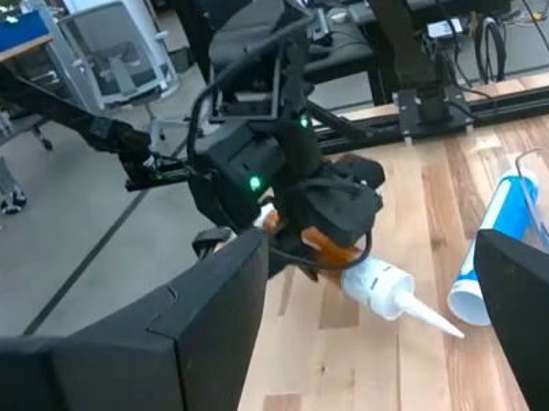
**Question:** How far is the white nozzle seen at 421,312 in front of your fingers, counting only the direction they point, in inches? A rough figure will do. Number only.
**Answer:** 10

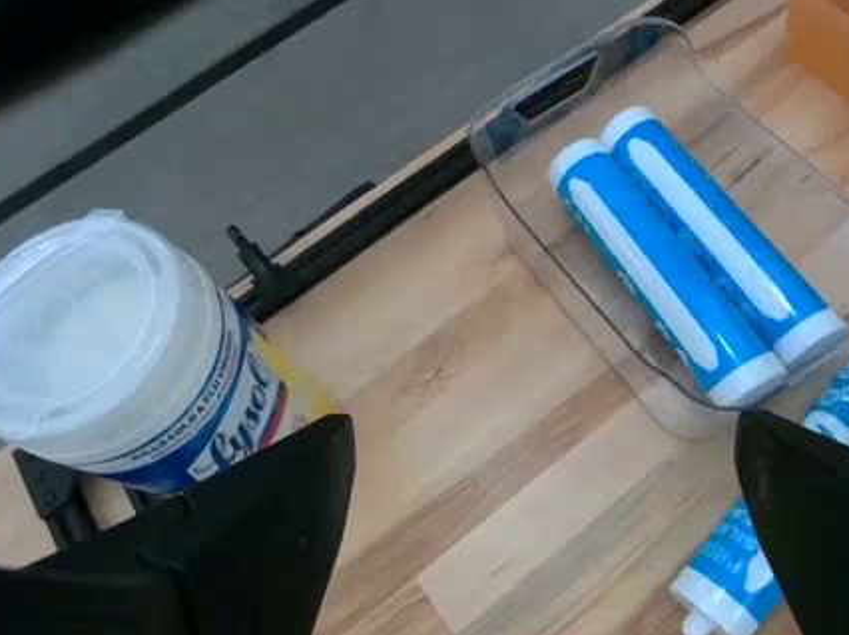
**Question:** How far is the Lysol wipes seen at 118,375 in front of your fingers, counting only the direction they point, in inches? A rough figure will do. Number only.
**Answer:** 5

